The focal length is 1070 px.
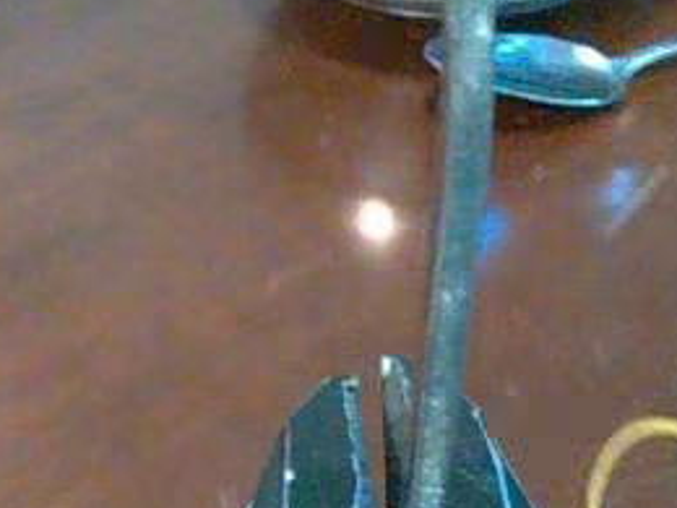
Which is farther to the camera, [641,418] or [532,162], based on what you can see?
[532,162]

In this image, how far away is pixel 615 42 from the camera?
12.94 inches

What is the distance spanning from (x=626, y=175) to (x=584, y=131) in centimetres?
2.1

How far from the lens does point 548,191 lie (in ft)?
0.900

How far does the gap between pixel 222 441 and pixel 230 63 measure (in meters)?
0.141

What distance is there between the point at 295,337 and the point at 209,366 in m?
0.020

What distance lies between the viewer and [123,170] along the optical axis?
11.17 inches

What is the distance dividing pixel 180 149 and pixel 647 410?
0.140 meters

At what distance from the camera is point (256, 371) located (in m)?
0.229

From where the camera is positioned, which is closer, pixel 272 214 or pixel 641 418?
pixel 641 418

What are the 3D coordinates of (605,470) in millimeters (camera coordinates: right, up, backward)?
(52, -42, -210)

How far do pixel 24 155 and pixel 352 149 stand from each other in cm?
9.1

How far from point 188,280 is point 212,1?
13.2 cm

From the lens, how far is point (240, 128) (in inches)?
11.65

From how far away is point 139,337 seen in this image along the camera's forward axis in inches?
9.35

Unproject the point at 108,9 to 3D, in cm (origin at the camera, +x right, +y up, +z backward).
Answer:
(-7.7, 8.1, -35.1)

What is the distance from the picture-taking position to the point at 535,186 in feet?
0.906

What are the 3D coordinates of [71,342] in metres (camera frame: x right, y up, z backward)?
(-0.060, -0.020, -0.238)

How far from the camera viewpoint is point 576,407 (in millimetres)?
221

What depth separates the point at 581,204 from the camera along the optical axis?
0.886 ft
